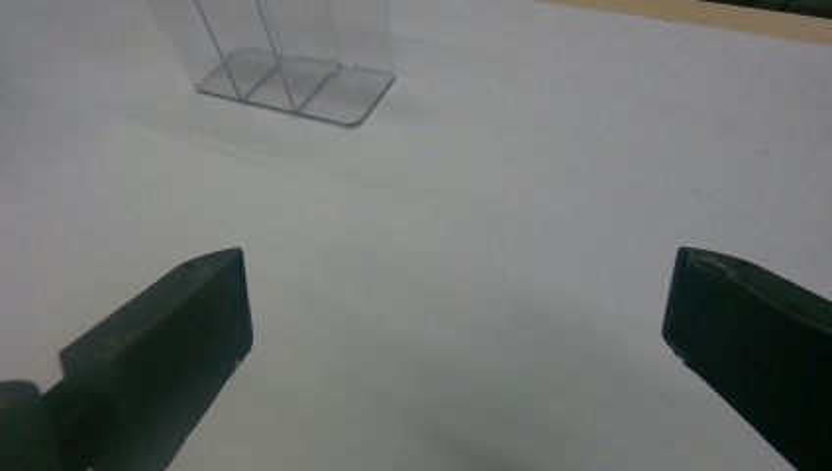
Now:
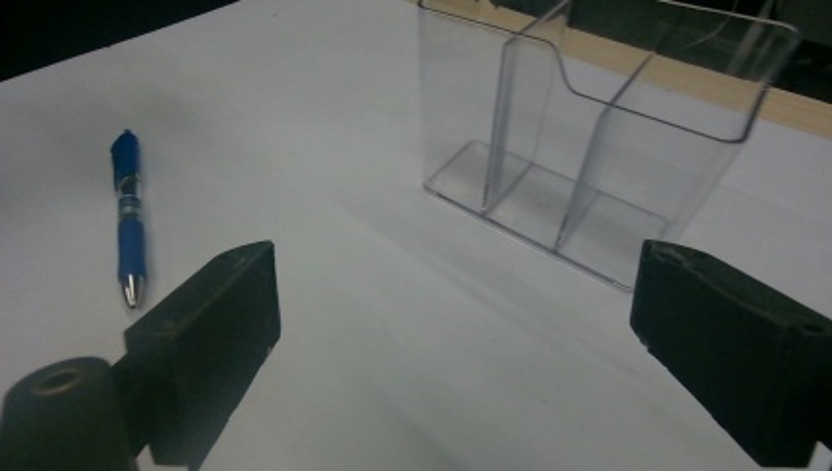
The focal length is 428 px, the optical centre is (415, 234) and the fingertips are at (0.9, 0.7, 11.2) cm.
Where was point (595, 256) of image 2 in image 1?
[329, 109]
